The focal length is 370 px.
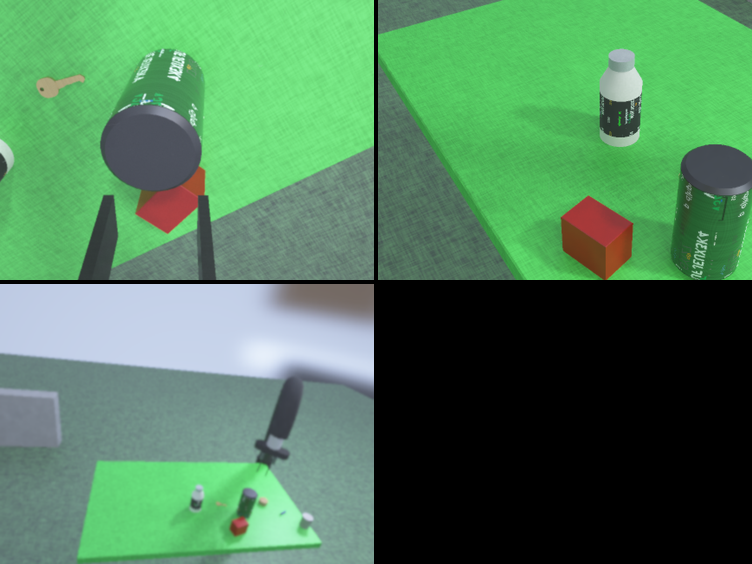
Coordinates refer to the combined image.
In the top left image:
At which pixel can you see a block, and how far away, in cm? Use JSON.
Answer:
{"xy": [171, 203], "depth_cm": 34.9}

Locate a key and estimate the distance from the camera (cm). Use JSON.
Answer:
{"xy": [56, 84], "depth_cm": 34.6}

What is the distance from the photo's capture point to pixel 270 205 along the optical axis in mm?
1236

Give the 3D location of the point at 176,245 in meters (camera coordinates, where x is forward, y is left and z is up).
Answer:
(1.355, 0.038, -0.384)

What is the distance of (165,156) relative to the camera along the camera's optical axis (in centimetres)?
23.6

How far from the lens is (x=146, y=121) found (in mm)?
224

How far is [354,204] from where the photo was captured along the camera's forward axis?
3.974 ft

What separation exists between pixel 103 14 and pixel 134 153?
0.470 ft

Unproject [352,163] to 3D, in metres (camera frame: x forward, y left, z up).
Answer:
(1.133, -0.504, -0.072)

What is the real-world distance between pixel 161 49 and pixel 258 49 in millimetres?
84

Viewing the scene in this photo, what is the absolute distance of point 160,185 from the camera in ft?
0.81

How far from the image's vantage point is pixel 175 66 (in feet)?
0.94

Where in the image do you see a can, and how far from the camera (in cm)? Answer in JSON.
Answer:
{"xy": [157, 123], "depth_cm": 22.5}

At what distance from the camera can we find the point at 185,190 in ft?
1.11

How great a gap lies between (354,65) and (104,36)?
21.9cm

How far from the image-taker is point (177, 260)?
4.580 ft
